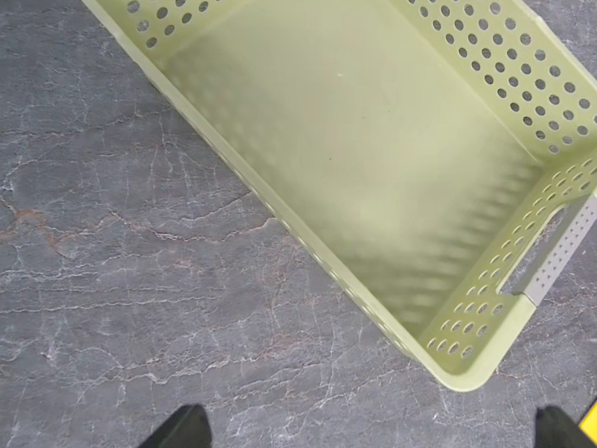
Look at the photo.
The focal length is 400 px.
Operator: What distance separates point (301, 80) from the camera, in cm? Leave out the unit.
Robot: 31.0
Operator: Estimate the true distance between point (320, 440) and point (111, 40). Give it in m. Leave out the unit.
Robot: 0.299
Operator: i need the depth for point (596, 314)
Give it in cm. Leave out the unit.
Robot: 28.9
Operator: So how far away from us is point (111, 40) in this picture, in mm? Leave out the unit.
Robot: 313
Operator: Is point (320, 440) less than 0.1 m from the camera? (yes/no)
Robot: no
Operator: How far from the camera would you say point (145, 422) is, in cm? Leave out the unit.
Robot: 26.5
